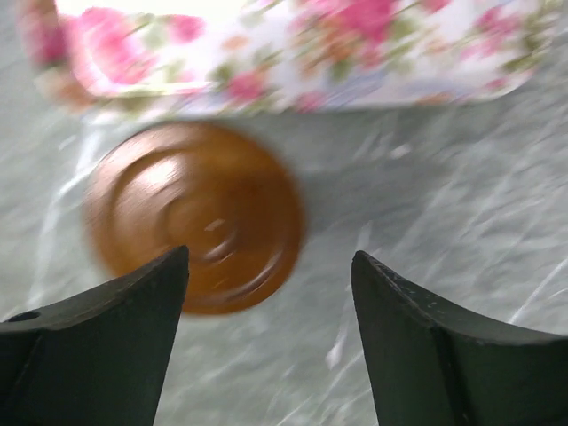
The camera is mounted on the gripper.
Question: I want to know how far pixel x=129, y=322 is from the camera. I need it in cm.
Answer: About 9.4 cm.

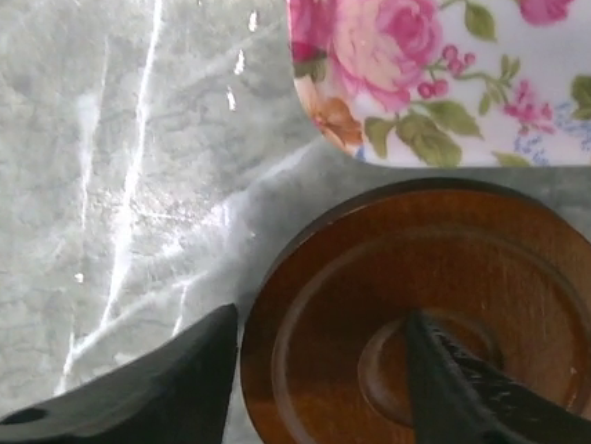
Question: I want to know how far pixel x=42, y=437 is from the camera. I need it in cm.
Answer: About 5.9 cm.

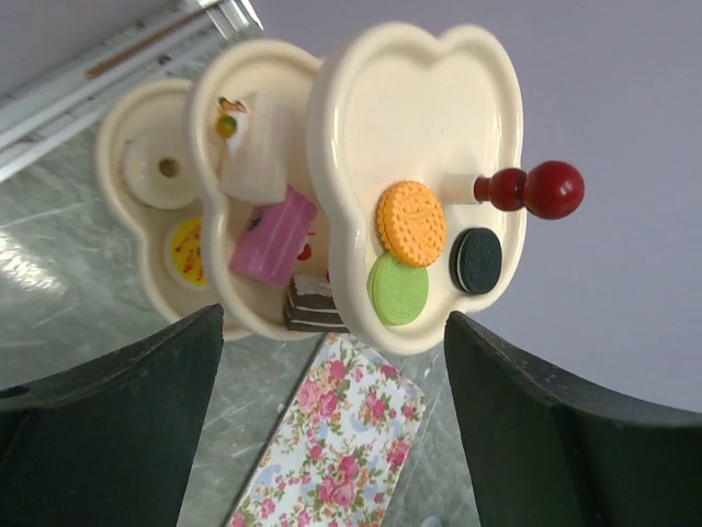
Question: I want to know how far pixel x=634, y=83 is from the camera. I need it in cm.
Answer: About 32.8 cm.

